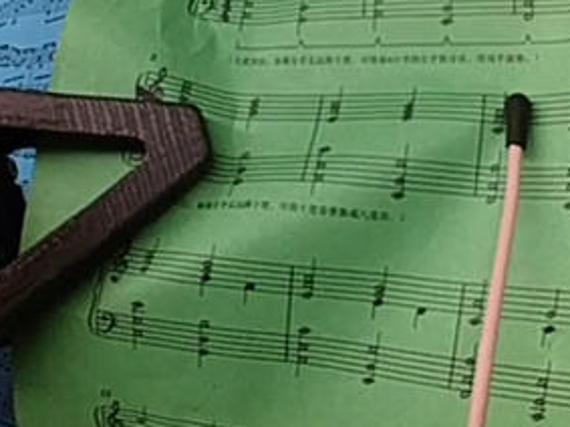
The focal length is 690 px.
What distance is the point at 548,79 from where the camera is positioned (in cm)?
13.4

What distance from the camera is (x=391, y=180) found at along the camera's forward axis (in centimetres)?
14.7

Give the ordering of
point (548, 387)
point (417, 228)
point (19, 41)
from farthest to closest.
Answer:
point (19, 41)
point (417, 228)
point (548, 387)

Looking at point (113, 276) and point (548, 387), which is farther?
point (113, 276)

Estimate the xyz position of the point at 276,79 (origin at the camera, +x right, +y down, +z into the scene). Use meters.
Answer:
(-0.002, -0.032, 0.163)

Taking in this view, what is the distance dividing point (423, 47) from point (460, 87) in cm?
1.3

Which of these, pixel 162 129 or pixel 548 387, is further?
pixel 162 129

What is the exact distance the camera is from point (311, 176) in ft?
0.505

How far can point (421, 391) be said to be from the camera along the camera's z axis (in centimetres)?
13.9

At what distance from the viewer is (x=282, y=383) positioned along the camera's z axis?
0.153 metres

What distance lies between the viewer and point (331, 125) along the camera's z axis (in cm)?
15.5

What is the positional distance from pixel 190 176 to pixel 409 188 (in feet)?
0.168

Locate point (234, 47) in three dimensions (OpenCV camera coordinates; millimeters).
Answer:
(-13, -41, 167)

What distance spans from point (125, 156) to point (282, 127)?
0.038 metres

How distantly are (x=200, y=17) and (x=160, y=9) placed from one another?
1.1 cm

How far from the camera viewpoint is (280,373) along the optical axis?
153 mm

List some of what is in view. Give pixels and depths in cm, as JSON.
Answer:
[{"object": "pink stick", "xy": [490, 319], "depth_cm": 13.1}]

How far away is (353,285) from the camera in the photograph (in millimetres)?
149
